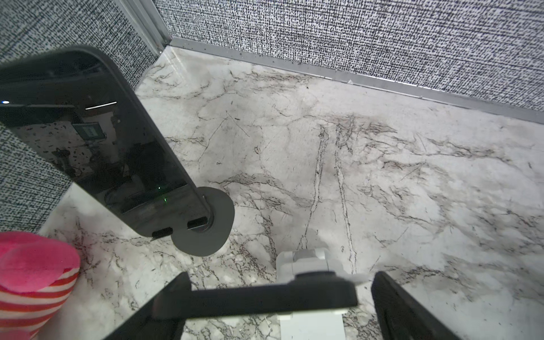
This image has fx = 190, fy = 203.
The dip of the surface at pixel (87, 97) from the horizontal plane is 65 degrees.
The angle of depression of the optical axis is 67 degrees.
